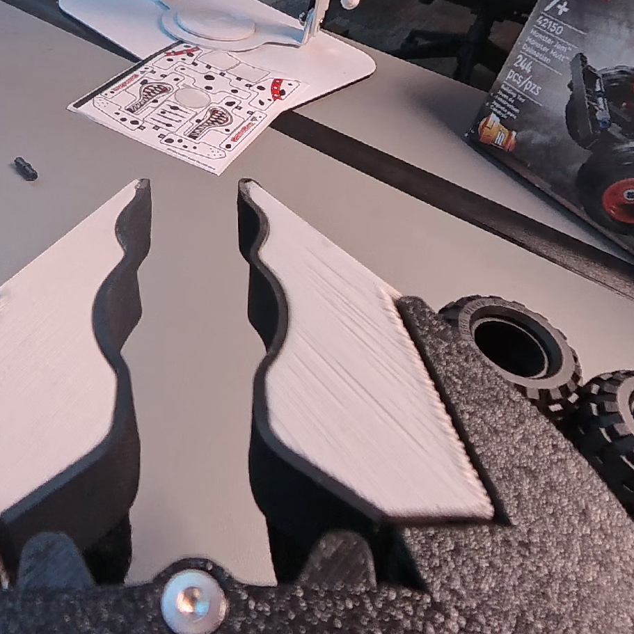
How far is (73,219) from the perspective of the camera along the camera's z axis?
247 millimetres

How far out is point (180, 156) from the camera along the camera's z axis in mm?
299

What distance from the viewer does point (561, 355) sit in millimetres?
239

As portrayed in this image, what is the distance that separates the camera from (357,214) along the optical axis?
30.8 centimetres

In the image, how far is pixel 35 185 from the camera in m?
0.254

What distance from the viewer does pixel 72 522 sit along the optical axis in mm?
67

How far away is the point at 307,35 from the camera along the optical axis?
41.9 cm

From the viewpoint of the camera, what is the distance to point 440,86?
443 millimetres
